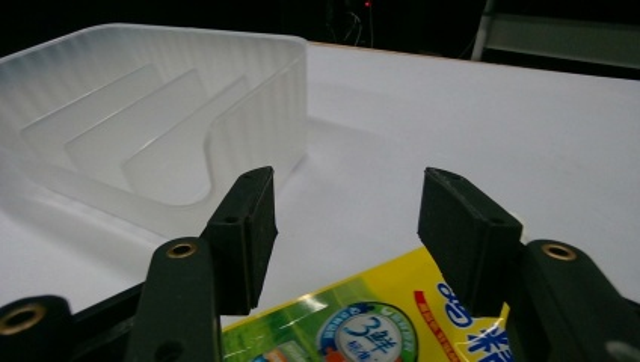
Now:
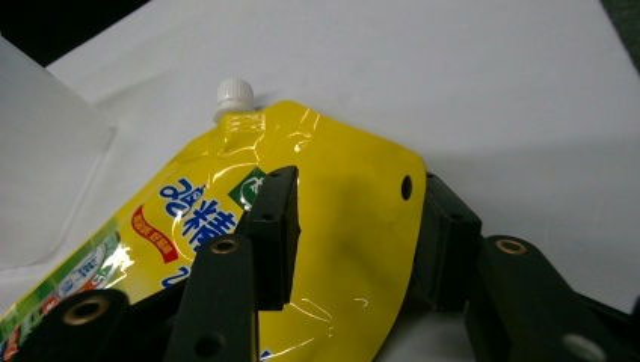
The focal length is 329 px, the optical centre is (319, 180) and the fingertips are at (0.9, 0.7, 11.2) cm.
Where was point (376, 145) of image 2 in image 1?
out of view
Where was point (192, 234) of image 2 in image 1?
[483, 355]
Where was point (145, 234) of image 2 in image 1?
[434, 331]
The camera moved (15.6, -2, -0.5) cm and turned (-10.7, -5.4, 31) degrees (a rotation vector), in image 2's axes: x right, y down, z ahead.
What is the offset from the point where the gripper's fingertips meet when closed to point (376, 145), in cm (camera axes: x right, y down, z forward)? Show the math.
Same point in image 1: out of view, so can't triangulate
Depth ≈ 11.2 cm
Right of the camera = (x − centre x) × depth ÷ focal length = (376 − 319) × 11.2 ÷ 329 = 1.9 cm
Down from the camera = (y − centre y) × depth ÷ focal length = (145 − 180) × 11.2 ÷ 329 = -1.2 cm
Offset = (right, down, depth) − fingertips = (1.9, -1.2, 11.2) − (0.9, 0.7, 11.2) = (1.0, -1.9, 0.0) cm
Between the fingers? maybe
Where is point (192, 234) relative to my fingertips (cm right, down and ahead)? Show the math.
Same point in image 1: (483, 355)
Lens distortion: small
With the camera's turn undone = (483, 355) rotated by (10.7, 5.4, -31) degrees = (565, 178)
Parallax in x = 565 − 192 = 373 px
Pixels from centre = 565 − 319 = 246 px
Depth = (focal length × move right − pixels from centre × move ahead) ÷ parallax = (329 × 15.6 − 246 × (-0.5)) ÷ 373 = (5132.4 − (-123)) ÷ 373 = 5255.4 ÷ 373 = 14.1 cm
Right of the camera = (x − centre x) × depth ÷ focal length = (192 − 319) × 14.1 ÷ 329 = -5.4 cm
Down from the camera = (y − centre y) × depth ÷ focal length = (234 − 180) × 14.1 ÷ 329 = 2.3 cm
Offset = (right, down, depth) − fingertips = (-5.4, 2.3, 14.1) − (0.9, 0.7, 11.2) = (-6.3, 1.6, 2.9) cm
Between the fingers? no
